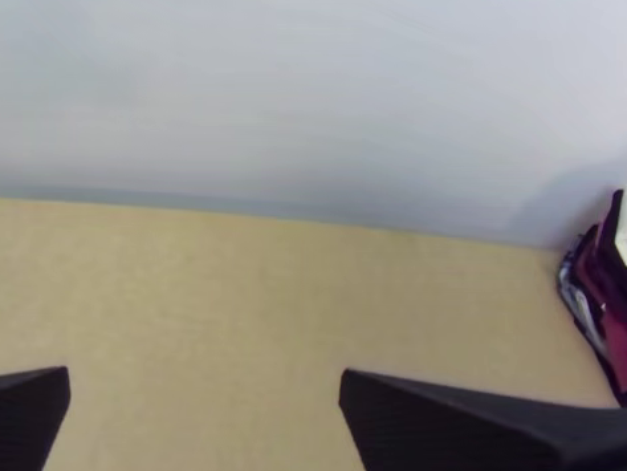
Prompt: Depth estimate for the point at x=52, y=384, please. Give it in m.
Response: 0.083 m

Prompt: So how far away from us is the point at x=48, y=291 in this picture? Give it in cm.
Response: 40.7 cm

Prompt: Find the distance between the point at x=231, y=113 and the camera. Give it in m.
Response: 0.494 m

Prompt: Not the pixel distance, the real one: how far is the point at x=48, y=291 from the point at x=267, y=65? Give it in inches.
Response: 12.9 in

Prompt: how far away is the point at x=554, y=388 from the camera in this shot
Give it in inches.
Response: 22.7 in

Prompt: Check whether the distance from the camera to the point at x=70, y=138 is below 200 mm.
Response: no

